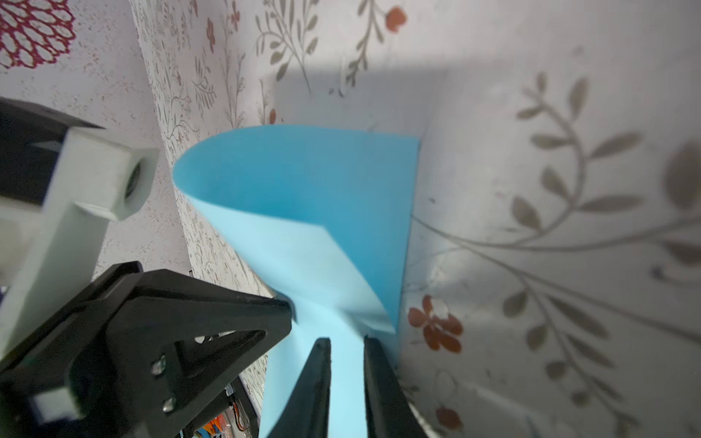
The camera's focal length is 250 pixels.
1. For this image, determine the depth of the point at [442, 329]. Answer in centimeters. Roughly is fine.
7 centimeters from the camera.
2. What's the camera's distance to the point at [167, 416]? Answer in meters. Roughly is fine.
I'd estimate 0.12 meters.
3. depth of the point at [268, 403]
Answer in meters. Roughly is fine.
Its depth is about 0.16 meters.
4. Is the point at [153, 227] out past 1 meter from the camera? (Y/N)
N.
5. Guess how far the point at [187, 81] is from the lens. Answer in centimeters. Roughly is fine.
Approximately 23 centimeters.
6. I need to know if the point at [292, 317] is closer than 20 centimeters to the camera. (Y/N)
Y.
